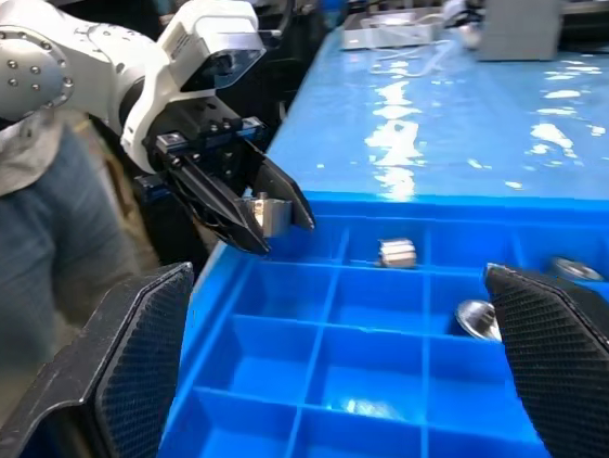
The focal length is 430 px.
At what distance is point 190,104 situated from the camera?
0.252m

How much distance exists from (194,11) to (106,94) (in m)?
0.103

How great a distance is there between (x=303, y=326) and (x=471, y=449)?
0.321 feet

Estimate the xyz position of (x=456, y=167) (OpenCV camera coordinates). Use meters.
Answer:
(0.158, -0.064, 0.449)

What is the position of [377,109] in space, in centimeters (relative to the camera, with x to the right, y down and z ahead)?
(10.4, -17.2, 61.9)

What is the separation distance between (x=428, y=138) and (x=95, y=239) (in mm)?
523

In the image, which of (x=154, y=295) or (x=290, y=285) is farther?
(x=290, y=285)

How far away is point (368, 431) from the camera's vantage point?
0.186 meters

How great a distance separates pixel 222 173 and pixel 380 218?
11.1cm

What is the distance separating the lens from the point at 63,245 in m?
0.627

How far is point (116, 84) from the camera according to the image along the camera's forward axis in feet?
0.904

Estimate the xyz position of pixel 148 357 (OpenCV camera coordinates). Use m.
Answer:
(-0.027, 0.022, 0.072)

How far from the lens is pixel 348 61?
0.855m

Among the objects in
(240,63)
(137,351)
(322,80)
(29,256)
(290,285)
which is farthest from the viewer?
(322,80)

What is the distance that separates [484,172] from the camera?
1.433 ft

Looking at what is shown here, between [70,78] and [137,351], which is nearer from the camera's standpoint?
[137,351]

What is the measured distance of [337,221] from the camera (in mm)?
305

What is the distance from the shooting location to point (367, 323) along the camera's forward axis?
259 millimetres

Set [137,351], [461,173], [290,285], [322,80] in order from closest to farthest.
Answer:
[137,351]
[290,285]
[461,173]
[322,80]

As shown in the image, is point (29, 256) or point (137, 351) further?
point (29, 256)

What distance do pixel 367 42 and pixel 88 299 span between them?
76.6 centimetres

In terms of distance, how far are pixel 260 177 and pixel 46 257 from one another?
0.446 metres

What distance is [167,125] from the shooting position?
0.808ft
